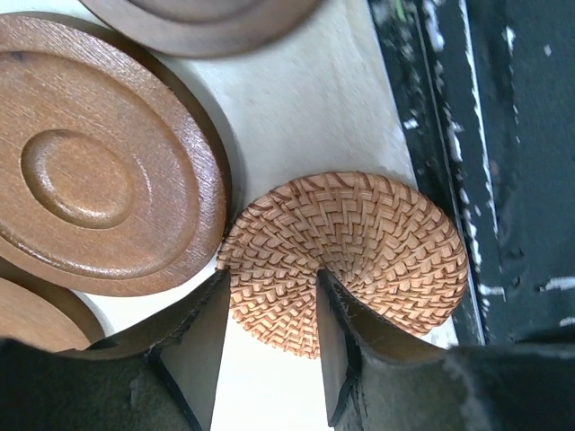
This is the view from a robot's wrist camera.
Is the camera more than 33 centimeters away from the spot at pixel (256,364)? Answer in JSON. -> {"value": false}
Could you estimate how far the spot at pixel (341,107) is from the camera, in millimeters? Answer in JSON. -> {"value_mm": 115}
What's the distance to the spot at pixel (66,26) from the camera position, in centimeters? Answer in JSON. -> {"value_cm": 10.2}
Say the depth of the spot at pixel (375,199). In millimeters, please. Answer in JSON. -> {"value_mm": 129}
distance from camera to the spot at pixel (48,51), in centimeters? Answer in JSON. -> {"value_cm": 10.7}
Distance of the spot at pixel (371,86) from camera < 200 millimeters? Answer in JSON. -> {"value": true}
